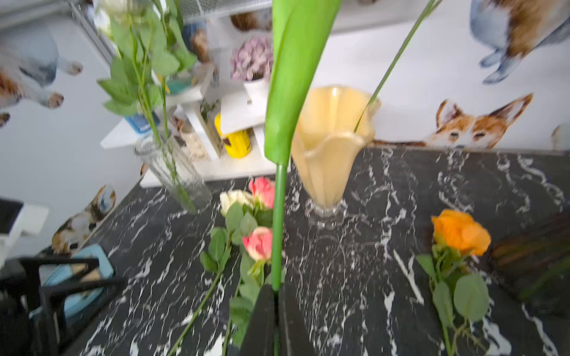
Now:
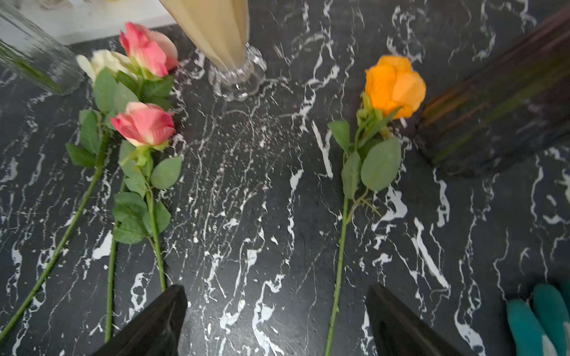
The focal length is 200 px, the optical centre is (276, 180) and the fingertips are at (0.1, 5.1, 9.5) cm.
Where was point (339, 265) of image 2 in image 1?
out of view
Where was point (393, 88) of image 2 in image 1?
[462, 234]
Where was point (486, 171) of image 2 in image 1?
out of view
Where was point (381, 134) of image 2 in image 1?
[459, 268]
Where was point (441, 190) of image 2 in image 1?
[538, 328]
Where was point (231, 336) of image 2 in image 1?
out of view
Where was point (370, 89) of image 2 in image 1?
[442, 232]
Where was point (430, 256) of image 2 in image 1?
out of view
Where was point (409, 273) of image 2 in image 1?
out of view
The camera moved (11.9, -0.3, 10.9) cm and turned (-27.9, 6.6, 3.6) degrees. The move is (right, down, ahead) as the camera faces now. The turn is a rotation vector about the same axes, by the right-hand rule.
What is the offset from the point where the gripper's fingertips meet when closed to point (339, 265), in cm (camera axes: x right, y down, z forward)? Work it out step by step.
In image 1: out of view, so can't triangulate
Depth: about 23.5 cm
Right of the camera: about 7.4 cm
Down from the camera: about 9.3 cm
From the fingertips = (right, down, depth) - fingertips = (7.4, 9.3, 23.5) - (0.1, 5.1, 9.5) = (7.3, 4.2, 14.0) cm
Is that point where the fingertips would close? no
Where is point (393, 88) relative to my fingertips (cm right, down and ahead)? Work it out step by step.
In image 1: (462, 234)
Lens distortion: small, but non-square pixels can throw off triangulation
Depth: about 22.7 cm
Right of the camera: about 13.3 cm
Down from the camera: about -9.7 cm
From the fingertips = (right, down, depth) - fingertips = (13.3, -9.7, 22.7) - (0.1, 5.1, 9.5) = (13.2, -14.8, 13.2) cm
Is that point where the fingertips would close? no
